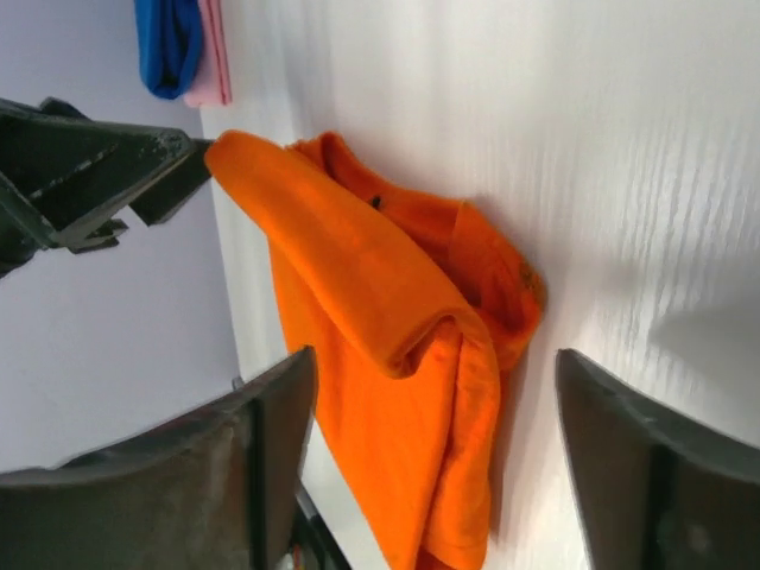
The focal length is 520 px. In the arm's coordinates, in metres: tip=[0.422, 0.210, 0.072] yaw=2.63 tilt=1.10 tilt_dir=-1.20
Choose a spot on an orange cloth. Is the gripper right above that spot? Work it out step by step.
Orange cloth: at (409, 290)
Going straight down, the gripper lands at: (565, 326)
Offset right in the image ≈ -0.035 m
Offset up in the image ≈ 0.010 m
Image right, in the arm's axes = (cos(yaw), sin(yaw)) = (cos(2.63), sin(2.63)) = (-0.872, 0.490)
Image up, in the arm's axes = (-sin(yaw), cos(yaw)) = (-0.490, -0.872)
Move = offset right × image right + offset up × image up = -0.035 × (-0.872, 0.490) + 0.010 × (-0.490, -0.872) = (0.026, -0.026) m
New position = tip + move = (0.422, 0.210) + (0.026, -0.026) = (0.448, 0.184) m
Distance to move = √(0.026² + (-0.026)²) = 0.037 m
Lined up (within 0.02 m)? 0.037 ≥ 0.02, so no
